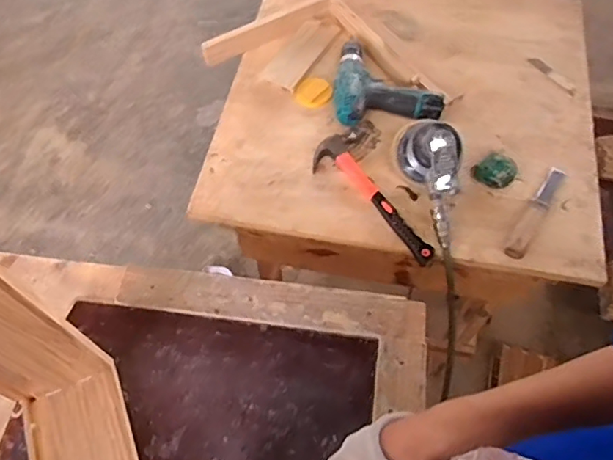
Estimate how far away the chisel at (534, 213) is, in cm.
85.1
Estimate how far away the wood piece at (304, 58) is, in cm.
103.7
